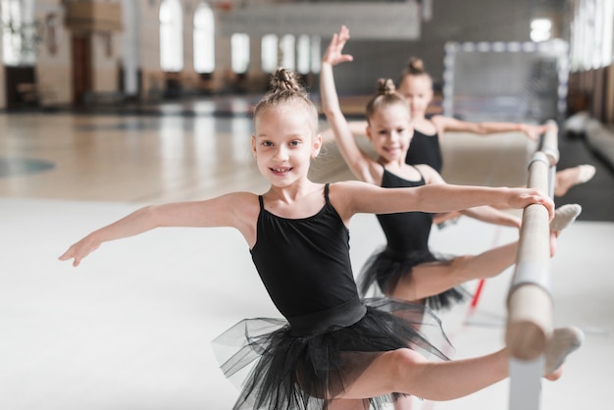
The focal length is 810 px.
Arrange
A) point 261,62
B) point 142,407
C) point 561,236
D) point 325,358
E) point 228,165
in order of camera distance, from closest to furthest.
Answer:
point 325,358
point 142,407
point 561,236
point 228,165
point 261,62

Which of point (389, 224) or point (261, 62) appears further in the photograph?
point (261, 62)

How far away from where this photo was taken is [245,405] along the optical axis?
1828 millimetres

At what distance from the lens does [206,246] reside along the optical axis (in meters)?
4.38

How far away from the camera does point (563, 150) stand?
10.0 m

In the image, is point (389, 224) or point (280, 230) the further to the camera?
point (389, 224)

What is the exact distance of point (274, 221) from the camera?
181 cm

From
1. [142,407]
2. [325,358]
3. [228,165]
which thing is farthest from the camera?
[228,165]

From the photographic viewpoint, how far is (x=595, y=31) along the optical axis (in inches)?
607

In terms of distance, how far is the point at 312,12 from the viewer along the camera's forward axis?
1706cm

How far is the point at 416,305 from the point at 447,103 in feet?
47.7

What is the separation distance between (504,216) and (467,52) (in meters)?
18.8

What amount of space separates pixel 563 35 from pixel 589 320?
17859mm

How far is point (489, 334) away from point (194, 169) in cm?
538

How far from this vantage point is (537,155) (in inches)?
77.6

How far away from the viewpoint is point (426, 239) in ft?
8.96

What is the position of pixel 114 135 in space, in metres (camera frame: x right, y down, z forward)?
(-2.82, -1.01, 11.85)

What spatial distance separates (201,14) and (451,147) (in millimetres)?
12946

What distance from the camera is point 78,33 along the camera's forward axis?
18.7 m

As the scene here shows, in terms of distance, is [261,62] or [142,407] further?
[261,62]

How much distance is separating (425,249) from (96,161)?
643 cm

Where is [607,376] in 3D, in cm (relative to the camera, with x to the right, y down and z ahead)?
(93, 53, 252)

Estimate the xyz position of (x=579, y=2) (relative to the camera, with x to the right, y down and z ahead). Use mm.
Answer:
(6741, -5017, 20094)
